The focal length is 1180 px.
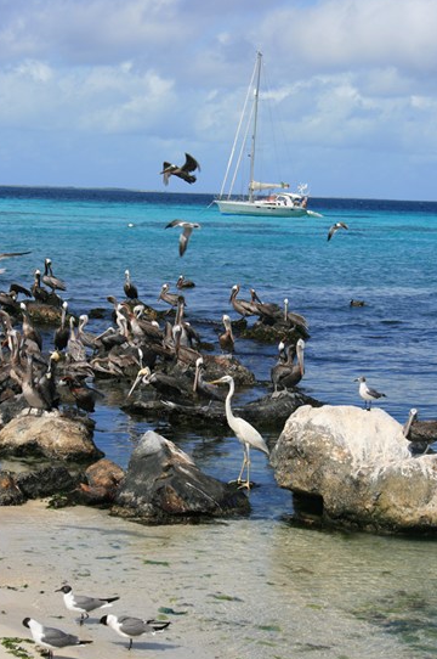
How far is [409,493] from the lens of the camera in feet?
46.5

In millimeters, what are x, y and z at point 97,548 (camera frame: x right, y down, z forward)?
(-1332, 2417, 13051)

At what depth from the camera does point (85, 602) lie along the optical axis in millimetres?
10675

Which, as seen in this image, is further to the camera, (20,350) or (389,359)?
(389,359)

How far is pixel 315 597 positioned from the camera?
12.1 m

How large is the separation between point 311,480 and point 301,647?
422 cm

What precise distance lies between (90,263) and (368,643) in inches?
1792

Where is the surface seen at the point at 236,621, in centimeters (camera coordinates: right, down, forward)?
(17, 278, 1128)

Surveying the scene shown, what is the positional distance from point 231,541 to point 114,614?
2.77 metres

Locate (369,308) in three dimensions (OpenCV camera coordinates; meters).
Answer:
(5.19, -0.73, 40.63)

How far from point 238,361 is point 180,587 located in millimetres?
13167

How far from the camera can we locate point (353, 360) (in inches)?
1115

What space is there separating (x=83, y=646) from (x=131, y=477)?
174 inches

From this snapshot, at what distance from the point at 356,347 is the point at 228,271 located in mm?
24419

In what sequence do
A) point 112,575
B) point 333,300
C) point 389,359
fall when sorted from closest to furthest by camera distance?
point 112,575, point 389,359, point 333,300

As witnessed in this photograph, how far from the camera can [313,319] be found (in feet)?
121

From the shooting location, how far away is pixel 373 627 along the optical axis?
1139 cm

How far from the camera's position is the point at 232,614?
11.5 meters

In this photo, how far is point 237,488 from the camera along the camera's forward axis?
1599cm

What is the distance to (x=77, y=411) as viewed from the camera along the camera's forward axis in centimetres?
1968

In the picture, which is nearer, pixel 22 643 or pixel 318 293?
pixel 22 643

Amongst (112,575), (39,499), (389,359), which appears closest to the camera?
(112,575)

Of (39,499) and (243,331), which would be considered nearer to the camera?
(39,499)
